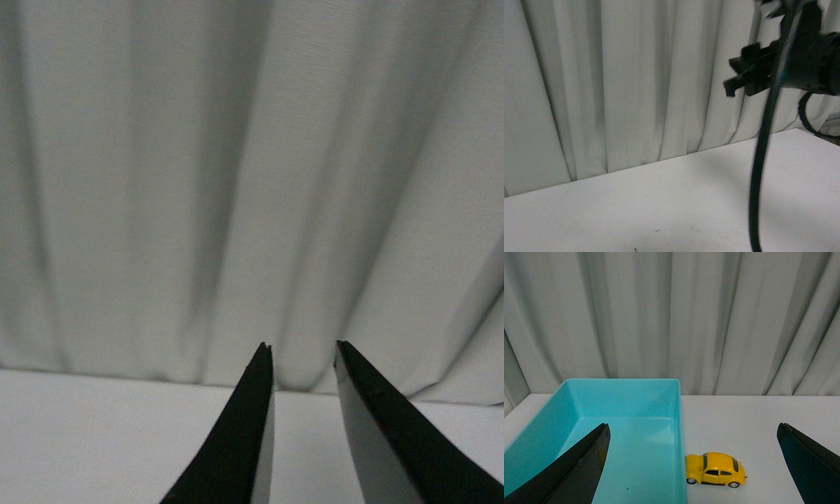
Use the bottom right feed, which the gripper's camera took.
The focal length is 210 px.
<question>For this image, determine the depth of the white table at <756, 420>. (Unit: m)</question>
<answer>It's about 0.499 m away.</answer>
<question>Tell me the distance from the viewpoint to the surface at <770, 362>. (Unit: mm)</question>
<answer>Maybe 508 mm.</answer>
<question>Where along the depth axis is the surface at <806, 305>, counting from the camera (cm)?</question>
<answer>Somewhere near 44.7 cm.</answer>
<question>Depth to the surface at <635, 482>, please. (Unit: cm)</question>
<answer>The surface at <635, 482> sits about 35.3 cm away.</answer>
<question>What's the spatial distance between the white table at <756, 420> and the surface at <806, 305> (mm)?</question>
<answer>Roughly 276 mm in a straight line.</answer>
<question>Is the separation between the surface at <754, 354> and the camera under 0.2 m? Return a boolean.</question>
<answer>false</answer>
